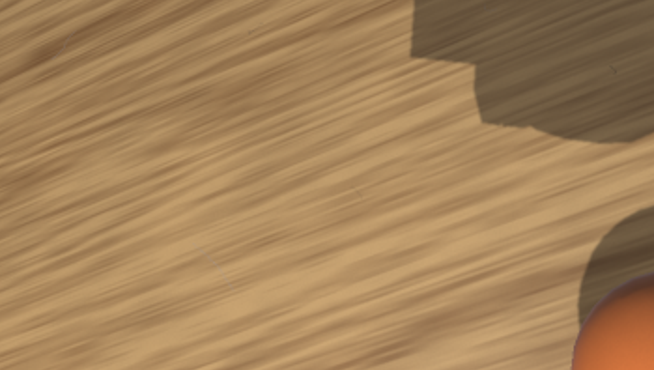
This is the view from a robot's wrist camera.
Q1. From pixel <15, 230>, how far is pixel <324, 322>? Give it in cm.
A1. 17.8 cm

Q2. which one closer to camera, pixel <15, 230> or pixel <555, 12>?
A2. Pixel <555, 12>

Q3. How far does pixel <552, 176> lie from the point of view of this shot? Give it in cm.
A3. 28.3 cm

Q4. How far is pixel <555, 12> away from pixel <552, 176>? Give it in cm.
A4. 7.0 cm

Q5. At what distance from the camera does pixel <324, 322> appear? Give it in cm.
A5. 31.0 cm

